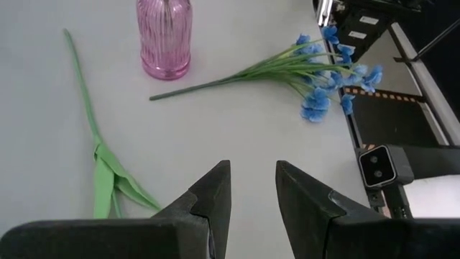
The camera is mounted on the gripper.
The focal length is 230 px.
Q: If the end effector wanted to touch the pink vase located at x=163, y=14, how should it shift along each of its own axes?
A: left 82 mm, then up 88 mm, then forward 171 mm
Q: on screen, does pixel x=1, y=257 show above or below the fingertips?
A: below
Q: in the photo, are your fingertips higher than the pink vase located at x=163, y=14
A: no
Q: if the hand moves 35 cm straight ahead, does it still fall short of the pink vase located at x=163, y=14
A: no
